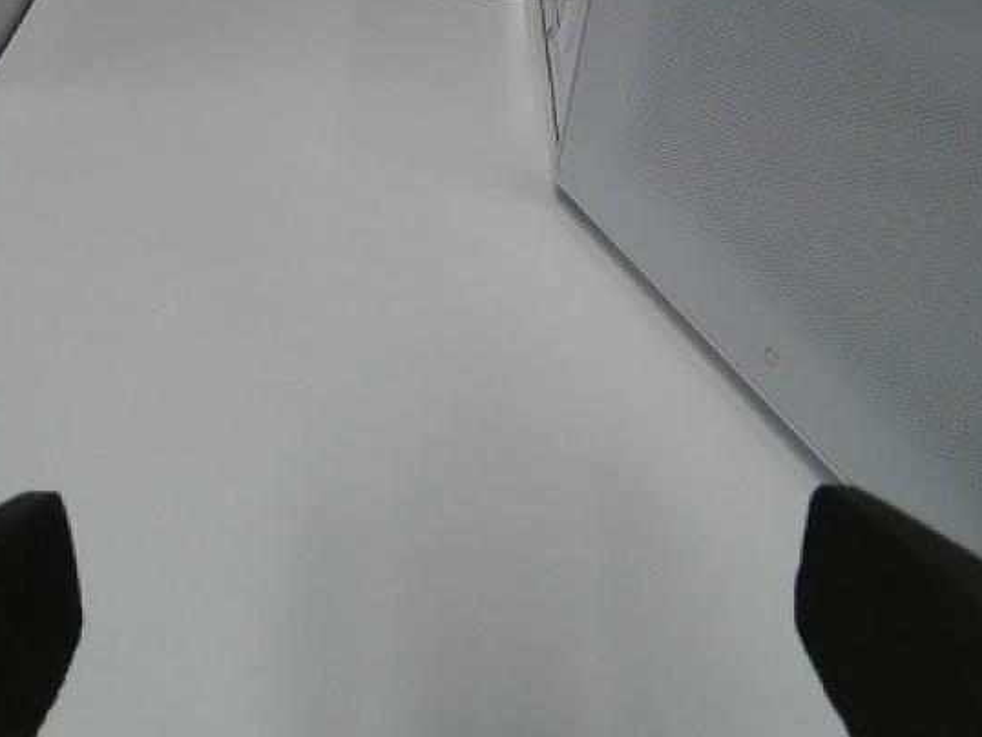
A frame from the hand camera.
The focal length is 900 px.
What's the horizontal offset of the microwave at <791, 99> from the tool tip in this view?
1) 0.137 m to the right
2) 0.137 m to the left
1
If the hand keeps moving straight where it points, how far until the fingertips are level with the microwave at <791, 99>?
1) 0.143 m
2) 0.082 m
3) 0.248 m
3
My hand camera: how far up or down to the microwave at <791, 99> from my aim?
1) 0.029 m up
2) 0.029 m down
1
